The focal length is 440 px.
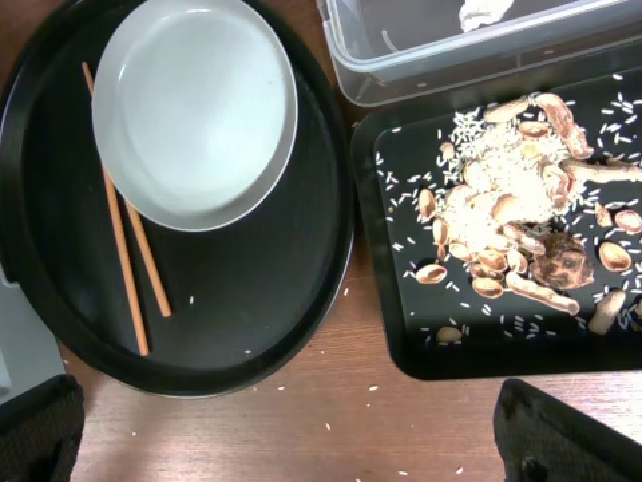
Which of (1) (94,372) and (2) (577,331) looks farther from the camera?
(1) (94,372)

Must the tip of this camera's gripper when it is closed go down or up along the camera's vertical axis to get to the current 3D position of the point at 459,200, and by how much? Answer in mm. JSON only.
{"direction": "up", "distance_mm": 63}

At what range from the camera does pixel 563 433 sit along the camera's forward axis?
7.5 centimetres

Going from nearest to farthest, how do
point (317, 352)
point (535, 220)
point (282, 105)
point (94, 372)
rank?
point (535, 220)
point (282, 105)
point (317, 352)
point (94, 372)

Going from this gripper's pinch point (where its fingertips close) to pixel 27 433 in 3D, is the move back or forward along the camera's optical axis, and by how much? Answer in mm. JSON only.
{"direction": "back", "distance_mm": 23}

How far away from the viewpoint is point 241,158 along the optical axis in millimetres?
353

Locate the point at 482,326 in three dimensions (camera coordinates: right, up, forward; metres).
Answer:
(0.117, -0.062, 0.327)

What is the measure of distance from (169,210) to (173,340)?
0.408 ft

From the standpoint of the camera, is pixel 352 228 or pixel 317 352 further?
pixel 317 352

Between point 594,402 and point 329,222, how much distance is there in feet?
0.74

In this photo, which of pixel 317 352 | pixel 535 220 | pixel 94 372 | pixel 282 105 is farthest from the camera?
pixel 94 372

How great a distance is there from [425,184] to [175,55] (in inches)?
9.00

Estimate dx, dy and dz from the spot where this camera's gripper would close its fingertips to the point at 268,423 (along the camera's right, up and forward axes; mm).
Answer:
(-41, -131, 296)

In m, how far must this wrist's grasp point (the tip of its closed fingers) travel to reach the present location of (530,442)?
0.05

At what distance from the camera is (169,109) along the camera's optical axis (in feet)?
1.19

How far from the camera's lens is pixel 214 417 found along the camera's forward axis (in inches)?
15.97

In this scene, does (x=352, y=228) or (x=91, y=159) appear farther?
(x=91, y=159)

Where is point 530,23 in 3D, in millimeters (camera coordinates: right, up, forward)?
(113, 118, 242)

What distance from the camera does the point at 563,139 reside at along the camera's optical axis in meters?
0.29

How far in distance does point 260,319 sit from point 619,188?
0.903 ft

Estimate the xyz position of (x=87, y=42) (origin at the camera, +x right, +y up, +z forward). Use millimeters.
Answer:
(-211, 179, 373)

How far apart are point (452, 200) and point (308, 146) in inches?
4.50

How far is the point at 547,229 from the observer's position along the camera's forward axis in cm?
30.4

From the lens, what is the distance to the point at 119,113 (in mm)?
369

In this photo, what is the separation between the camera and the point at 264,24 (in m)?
0.31

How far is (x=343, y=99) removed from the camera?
32.7cm

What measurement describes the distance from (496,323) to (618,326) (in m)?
0.07
